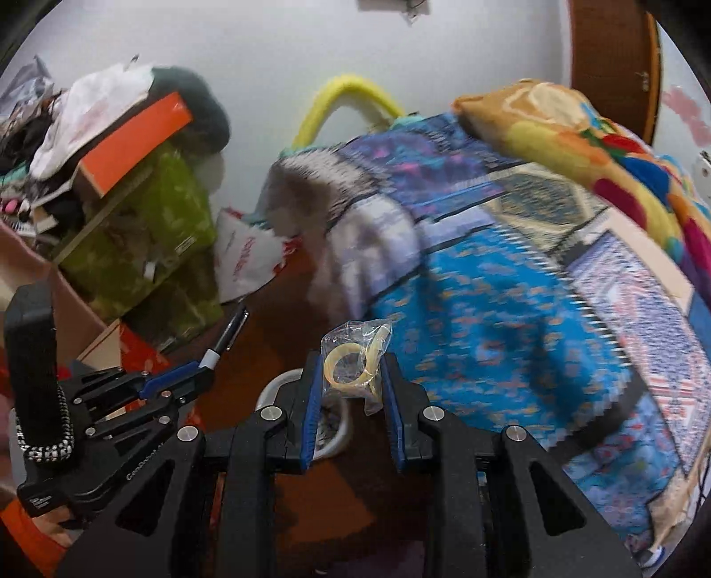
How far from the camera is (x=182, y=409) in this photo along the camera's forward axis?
0.503 feet

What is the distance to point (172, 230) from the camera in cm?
54.7

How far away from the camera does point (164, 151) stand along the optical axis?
44.3cm

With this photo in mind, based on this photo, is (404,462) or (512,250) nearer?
(404,462)

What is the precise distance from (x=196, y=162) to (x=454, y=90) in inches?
54.44

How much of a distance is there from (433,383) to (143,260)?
2.316 feet

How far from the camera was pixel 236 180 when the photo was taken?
97.7 centimetres

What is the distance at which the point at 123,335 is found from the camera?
0.520 meters

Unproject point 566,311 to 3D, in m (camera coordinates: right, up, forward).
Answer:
(0.222, -0.017, 0.211)

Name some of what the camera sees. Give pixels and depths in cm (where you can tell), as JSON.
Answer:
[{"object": "white plastic bag", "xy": [244, 262], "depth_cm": 88.7}, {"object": "patterned blue cover", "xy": [511, 311], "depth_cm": 23.8}, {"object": "orange box", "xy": [133, 142]}]

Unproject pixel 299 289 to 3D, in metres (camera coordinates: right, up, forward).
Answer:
(-0.164, 0.017, 0.936)

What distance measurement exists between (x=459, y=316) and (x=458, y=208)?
0.159m

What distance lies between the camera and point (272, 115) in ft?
2.868

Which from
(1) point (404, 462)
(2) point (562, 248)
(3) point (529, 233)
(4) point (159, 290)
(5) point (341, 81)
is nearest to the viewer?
(1) point (404, 462)

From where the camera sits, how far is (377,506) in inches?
19.37

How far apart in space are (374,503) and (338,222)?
1.973ft

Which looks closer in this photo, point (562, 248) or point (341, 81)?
point (562, 248)

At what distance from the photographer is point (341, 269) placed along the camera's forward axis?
0.351 m
